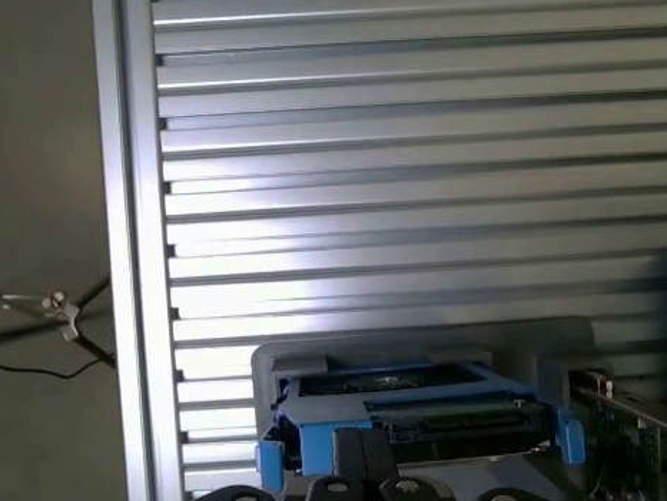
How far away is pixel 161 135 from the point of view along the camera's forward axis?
359 millimetres

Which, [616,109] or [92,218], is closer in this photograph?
[616,109]

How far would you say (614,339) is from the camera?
363 millimetres

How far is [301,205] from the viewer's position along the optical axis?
14.15 inches

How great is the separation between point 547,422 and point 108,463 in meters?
1.221

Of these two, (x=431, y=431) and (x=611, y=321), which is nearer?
(x=431, y=431)

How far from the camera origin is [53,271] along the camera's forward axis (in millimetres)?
1217

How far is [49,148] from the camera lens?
48.46 inches

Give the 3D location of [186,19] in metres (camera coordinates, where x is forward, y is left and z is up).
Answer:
(0.363, 0.093, 0.146)

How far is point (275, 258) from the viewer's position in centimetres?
35.7

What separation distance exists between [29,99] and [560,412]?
1.340 m

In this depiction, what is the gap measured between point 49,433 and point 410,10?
121.6 centimetres

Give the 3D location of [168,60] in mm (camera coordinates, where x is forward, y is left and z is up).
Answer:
(366, 106, 121)

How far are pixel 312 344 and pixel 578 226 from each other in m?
0.186

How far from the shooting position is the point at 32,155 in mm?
1232

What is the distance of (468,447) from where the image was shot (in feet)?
0.655

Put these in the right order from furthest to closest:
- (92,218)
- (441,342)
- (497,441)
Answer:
(92,218) > (441,342) > (497,441)

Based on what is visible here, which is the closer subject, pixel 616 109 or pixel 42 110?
pixel 616 109

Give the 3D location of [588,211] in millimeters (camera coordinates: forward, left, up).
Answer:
(365, -163, 25)

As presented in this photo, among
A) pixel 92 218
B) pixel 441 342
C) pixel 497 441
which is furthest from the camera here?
pixel 92 218

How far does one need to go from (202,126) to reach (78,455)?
1107mm

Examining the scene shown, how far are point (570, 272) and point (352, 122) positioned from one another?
0.553 ft

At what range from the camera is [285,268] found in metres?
0.357
